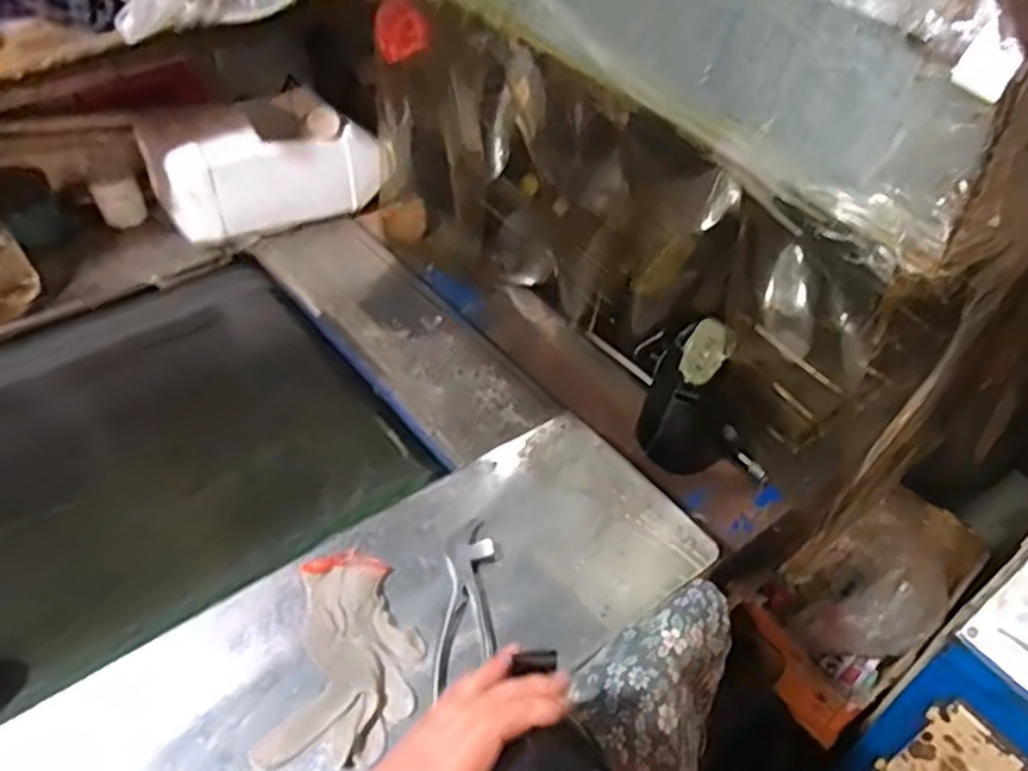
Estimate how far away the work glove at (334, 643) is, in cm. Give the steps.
Opposite edges: (345, 550), (286, 764)
True size ≈ 17.3 cm
Size in pixels = √((345 - 286)² + (764 - 550)²) = 222 px
Focal length ≈ 760 px
Distance from the camera = focal length × true size / size in pixels = 760 × 17.3 / 222 = 59.2 cm
